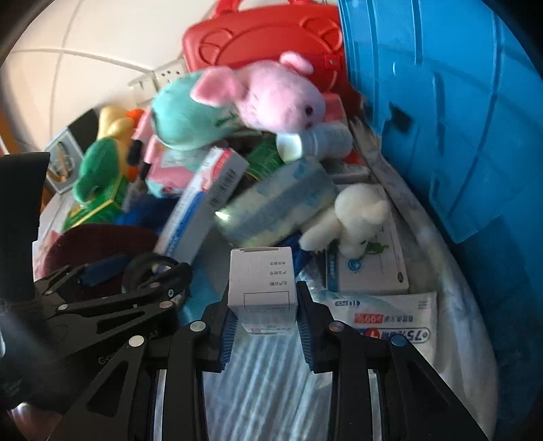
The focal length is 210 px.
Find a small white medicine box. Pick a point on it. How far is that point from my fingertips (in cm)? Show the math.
Where the fingertips would meet: at (269, 288), depth ≈ 12.9 cm
Small white medicine box: at (261, 282), depth ≈ 8.7 cm
Forward = object depth - fingertip depth = 8.7 - 12.9 = -4.2 cm
Right of the fingertips ≈ -0.3 cm
Down from the fingertips ≈ -1.5 cm
Total distance = √(forward² + right² + down²) = √((-4.2)² + (-0.3)² + (-1.5)²) = 4.5 cm
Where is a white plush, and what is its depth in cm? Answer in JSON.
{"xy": [356, 217], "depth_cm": 12.3}
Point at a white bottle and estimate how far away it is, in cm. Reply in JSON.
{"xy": [322, 139], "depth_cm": 17.5}
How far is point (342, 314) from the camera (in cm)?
11.7
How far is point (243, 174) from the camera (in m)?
0.175
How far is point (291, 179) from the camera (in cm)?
14.2
